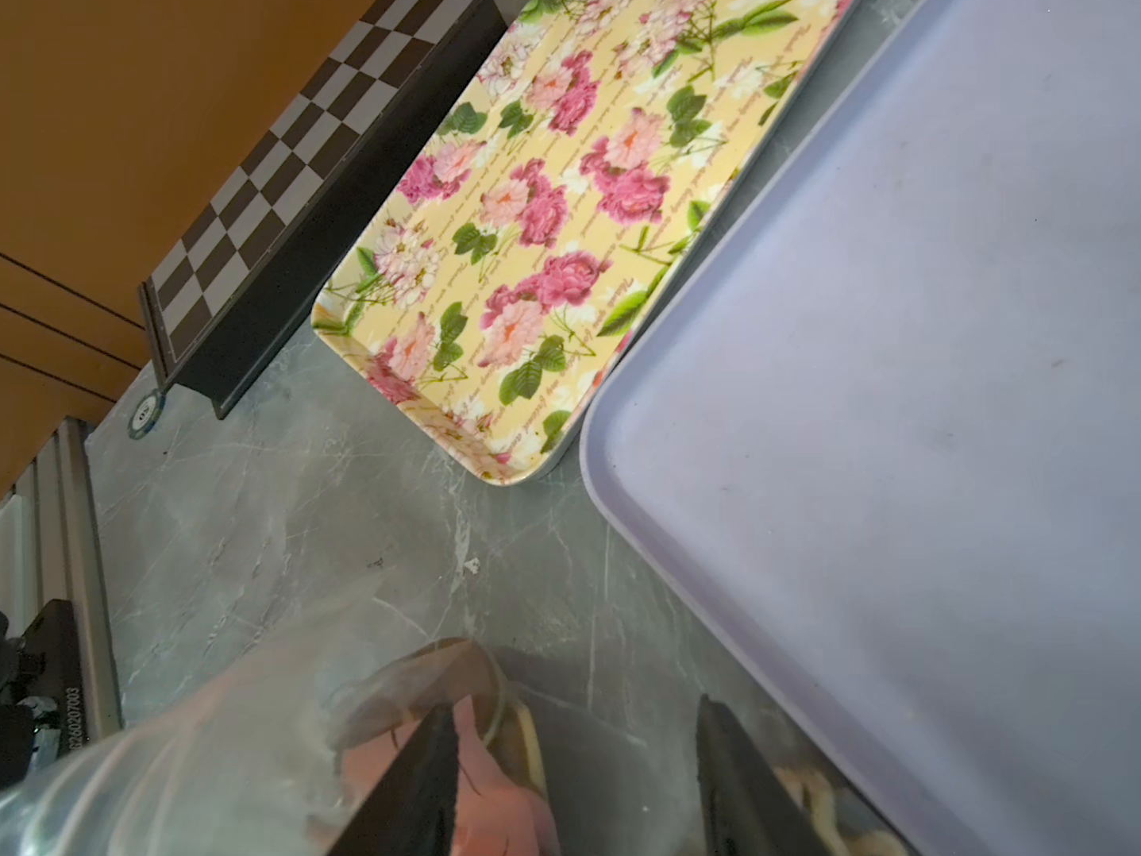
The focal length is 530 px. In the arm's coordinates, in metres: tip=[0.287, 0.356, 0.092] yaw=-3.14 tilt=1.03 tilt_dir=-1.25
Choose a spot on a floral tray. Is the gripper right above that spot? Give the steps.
Floral tray: pixel (491, 291)
Spot straight below the gripper: (703, 735)
Error right in the picture ≈ -0.088 m
Error up in the picture ≈ 0.185 m
Picture right, in the arm's axes = (cos(yaw), sin(yaw)) = (cos(-3.14), sin(-3.14)) = (-1.000, -0.002)
Picture up, in the arm's axes = (-sin(yaw), cos(yaw)) = (0.002, -1.000)
Move = error right × picture right + error up × picture up = -0.088 × (-1.000, -0.002) + 0.185 × (0.002, -1.000) = (0.088, -0.185) m
New position = tip + move = (0.287, 0.356) + (0.088, -0.185) = (0.375, 0.171) m
Length of the move = √(0.088² + (-0.185)²) = 0.205 m
Lined up (within 0.02 m)? 0.205 ≥ 0.02, so no
